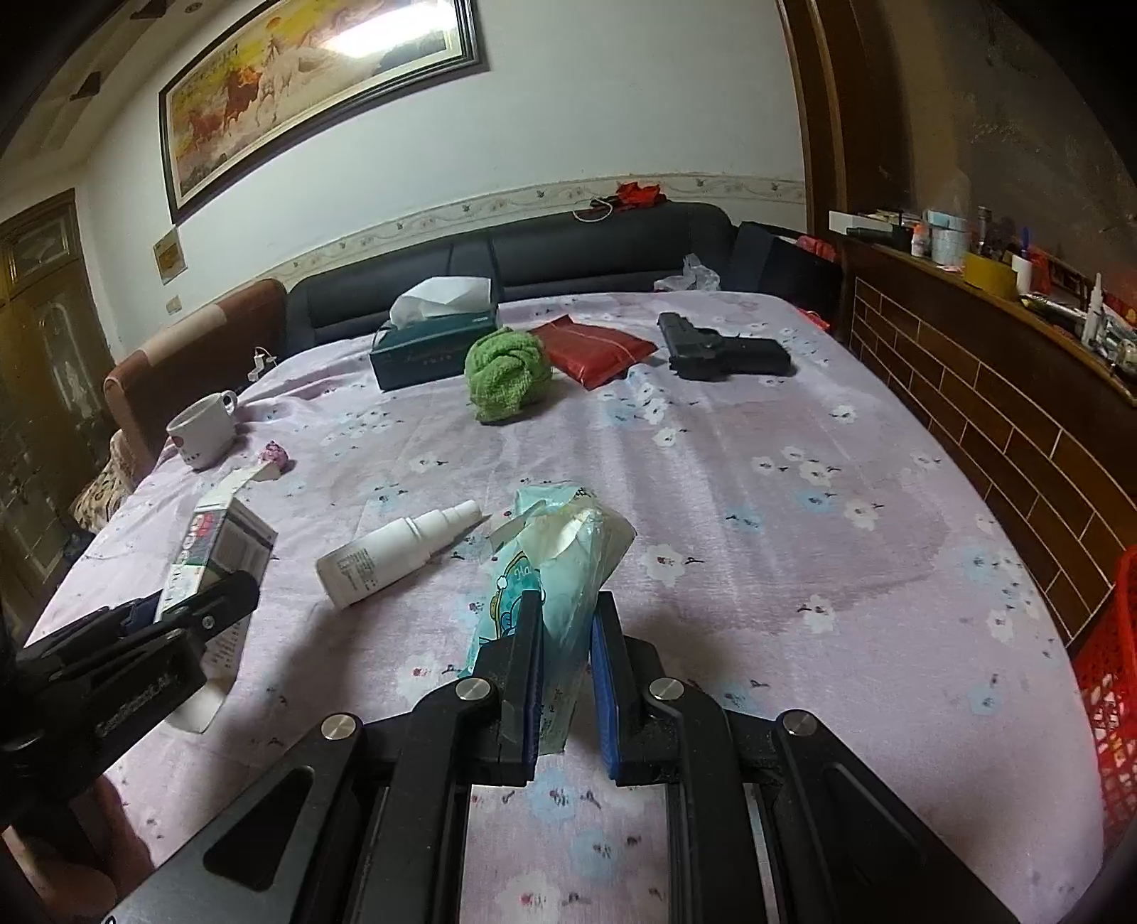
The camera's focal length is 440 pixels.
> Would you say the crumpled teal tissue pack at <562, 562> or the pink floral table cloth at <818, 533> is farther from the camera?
The pink floral table cloth.
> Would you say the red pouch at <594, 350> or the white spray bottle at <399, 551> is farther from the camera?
The red pouch.
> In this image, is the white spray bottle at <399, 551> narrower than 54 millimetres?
Yes.
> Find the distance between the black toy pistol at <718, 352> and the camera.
36.8 centimetres.
